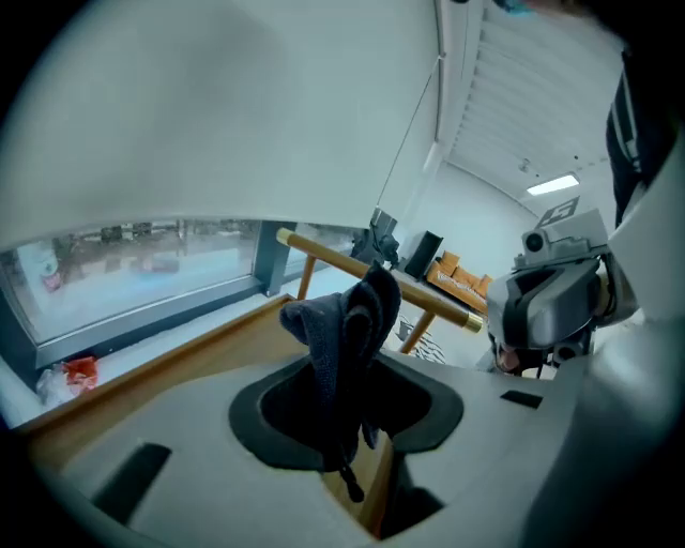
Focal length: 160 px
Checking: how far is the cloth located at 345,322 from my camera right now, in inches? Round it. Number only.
3
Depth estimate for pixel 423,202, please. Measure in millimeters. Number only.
2888
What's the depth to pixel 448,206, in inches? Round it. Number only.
108
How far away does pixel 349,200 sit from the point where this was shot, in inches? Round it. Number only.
31
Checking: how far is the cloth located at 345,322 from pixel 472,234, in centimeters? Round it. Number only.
376
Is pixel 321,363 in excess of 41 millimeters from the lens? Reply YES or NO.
YES
